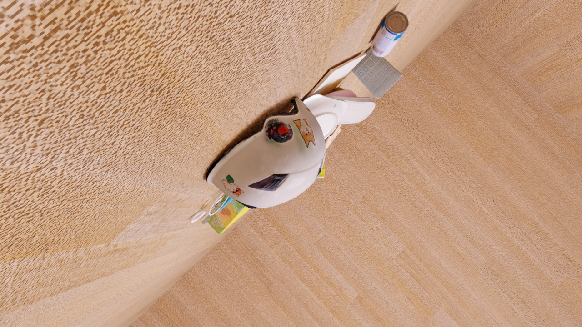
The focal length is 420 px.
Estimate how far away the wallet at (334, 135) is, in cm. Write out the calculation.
Edge pixels: (341, 125), (325, 146)
Physical span ≈ 9.1 cm
Apparent span = sqrt((341 - 325)^2 + (146 - 125)^2) = 26 px
Distance from the camera = focal length * physical span / apparent span = 420 * 9.1 / 26 = 147.0 cm
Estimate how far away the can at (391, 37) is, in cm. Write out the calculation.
Edge pixels: (402, 12), (376, 56)
Physical span ≈ 11.8 cm
Apparent span = sqrt((402 - 376)^2 + (56 - 12)^2) = 51 px
Distance from the camera = focal length * physical span / apparent span = 420 * 11.8 / 51 = 97.2 cm
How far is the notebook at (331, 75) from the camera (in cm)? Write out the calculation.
Edge pixels: (303, 99), (365, 53)
Physical span ≈ 19.0 cm
Apparent span = sqrt((365 - 303)^2 + (99 - 53)^2) = 77 px
Distance from the camera = focal length * physical span / apparent span = 420 * 19.0 / 77 = 103.6 cm
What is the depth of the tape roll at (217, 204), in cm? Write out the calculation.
Edge pixels: (226, 194), (207, 214)
Physical span ≈ 7.5 cm
Apparent span = sqrt((226 - 207)^2 + (214 - 194)^2) = 28 px
Distance from the camera = focal length * physical span / apparent span = 420 * 7.5 / 28 = 112.5 cm
